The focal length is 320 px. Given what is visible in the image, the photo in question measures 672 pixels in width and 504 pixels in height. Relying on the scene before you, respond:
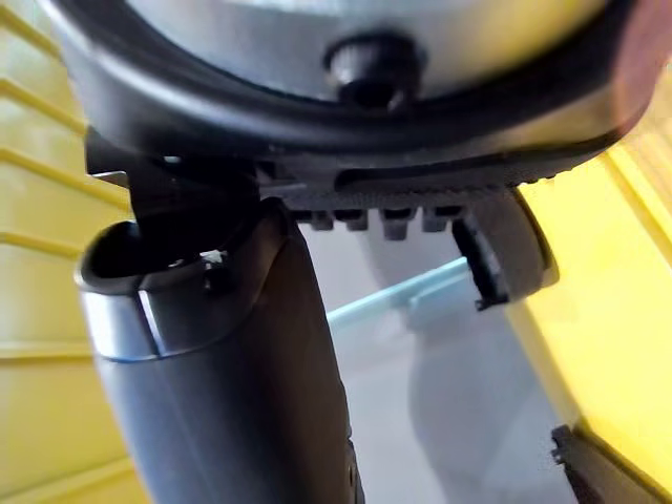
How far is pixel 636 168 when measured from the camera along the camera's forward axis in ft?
0.43

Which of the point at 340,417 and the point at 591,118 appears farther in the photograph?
the point at 340,417

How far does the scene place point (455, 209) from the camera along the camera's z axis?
0.09m

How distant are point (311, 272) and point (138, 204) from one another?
47mm

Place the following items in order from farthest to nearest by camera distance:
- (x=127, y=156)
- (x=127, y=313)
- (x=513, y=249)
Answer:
1. (x=513, y=249)
2. (x=127, y=156)
3. (x=127, y=313)

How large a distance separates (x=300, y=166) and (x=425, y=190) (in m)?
0.03

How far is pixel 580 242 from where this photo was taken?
7.36 inches

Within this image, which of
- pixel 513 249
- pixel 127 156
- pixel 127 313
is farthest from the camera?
pixel 513 249

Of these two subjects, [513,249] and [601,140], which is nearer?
[601,140]

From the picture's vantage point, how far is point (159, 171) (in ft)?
0.24

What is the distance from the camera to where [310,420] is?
7.6 cm

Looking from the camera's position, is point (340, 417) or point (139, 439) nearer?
point (139, 439)

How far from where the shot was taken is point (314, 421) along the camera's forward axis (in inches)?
3.06

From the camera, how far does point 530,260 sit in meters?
0.20

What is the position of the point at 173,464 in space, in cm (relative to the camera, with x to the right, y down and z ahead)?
(-3.4, 4.2, 6.3)

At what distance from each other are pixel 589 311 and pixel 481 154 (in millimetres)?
209

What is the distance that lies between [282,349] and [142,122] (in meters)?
0.05

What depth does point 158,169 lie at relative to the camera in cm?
7.4

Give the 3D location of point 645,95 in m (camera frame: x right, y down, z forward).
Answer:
(0.063, -0.034, 0.064)

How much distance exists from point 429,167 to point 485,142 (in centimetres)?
1.2

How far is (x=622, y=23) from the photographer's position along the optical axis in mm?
51

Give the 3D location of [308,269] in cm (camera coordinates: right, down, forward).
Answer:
(-0.9, 0.3, 8.4)
